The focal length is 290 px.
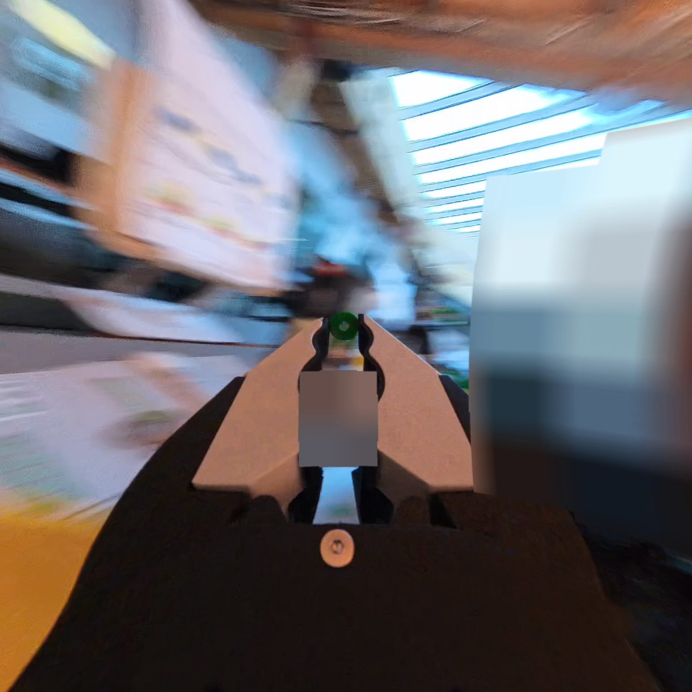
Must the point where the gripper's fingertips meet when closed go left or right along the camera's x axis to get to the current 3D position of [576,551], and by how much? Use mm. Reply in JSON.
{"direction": "right", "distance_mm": 43}

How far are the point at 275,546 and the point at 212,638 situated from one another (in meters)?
0.013

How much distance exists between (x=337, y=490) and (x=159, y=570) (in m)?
0.327

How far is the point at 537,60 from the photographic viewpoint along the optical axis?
79.70 inches

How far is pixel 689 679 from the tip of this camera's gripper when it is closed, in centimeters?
35.4

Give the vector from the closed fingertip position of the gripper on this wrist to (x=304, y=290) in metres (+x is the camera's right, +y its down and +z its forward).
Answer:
(-0.088, -0.105, 0.468)

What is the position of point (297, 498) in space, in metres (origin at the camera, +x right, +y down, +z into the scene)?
(-0.048, 0.150, 0.285)

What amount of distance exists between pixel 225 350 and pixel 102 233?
26.6 cm

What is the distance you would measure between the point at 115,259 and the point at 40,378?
243.5 cm

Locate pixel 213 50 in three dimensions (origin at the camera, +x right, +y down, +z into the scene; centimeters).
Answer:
(-21.0, -46.9, 46.1)

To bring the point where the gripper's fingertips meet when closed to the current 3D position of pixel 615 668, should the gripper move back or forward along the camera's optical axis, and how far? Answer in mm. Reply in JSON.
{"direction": "back", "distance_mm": 112}

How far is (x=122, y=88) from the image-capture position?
0.352m

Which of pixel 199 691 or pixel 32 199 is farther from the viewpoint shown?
pixel 32 199

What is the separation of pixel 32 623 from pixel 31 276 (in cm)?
270.8

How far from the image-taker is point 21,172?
1.133 m

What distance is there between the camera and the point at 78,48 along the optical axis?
288.1cm

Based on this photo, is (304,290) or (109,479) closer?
(109,479)

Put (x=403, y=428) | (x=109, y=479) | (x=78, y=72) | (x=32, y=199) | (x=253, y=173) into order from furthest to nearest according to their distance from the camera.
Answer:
1. (x=78, y=72)
2. (x=32, y=199)
3. (x=253, y=173)
4. (x=109, y=479)
5. (x=403, y=428)

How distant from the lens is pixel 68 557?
0.559 feet

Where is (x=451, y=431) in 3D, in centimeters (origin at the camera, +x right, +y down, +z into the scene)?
(2.7, 2.2, 7.6)

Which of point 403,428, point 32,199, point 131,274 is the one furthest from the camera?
point 32,199

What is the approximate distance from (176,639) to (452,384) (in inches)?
3.23

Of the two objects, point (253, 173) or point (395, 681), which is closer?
point (395, 681)

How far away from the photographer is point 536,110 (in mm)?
3866

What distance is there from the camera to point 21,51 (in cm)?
265.0

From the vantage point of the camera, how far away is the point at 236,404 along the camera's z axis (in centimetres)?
8.5

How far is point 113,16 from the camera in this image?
3.000m
